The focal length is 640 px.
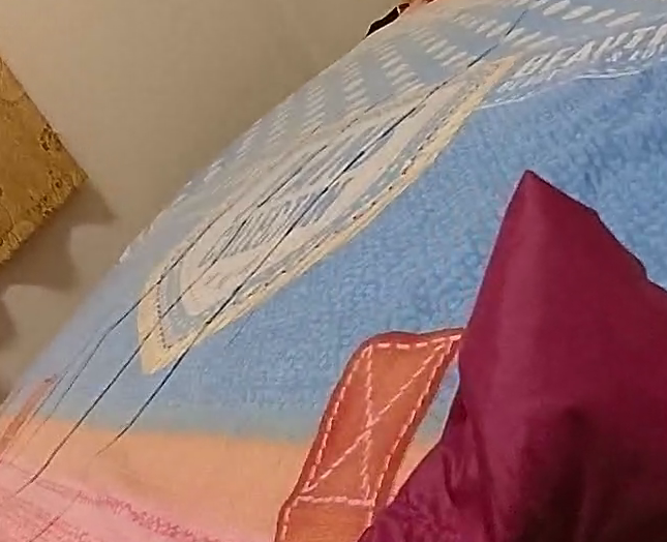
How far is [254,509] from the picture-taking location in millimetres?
206

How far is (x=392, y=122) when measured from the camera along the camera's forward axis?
1.605 ft

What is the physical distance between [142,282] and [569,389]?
0.54 meters

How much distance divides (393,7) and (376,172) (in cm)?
157.0

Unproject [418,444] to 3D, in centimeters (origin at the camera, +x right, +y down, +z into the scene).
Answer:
(2.4, 5.0, 18.1)

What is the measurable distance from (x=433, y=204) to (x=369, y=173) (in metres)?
0.11

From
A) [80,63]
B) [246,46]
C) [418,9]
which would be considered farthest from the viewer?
[246,46]

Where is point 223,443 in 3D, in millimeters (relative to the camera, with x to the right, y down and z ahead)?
(-46, 67, 253)

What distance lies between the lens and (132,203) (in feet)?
5.35

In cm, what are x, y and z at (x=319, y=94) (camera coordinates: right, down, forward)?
(-2.9, -24.5, 87.4)

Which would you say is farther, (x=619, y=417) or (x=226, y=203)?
(x=226, y=203)

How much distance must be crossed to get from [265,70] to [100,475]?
1.78 meters

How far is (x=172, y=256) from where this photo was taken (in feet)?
1.91

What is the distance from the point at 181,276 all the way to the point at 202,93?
140.7 centimetres

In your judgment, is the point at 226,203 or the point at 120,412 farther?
the point at 226,203

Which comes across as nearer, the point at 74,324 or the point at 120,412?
the point at 120,412

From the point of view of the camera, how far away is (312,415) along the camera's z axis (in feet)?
0.75

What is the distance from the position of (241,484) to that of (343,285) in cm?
10.7

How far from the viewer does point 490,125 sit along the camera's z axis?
1.148 ft

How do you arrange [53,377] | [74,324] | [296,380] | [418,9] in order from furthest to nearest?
[418,9], [74,324], [53,377], [296,380]

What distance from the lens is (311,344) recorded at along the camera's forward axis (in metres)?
0.27

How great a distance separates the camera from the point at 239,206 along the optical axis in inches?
22.42

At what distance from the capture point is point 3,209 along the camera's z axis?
1347 mm
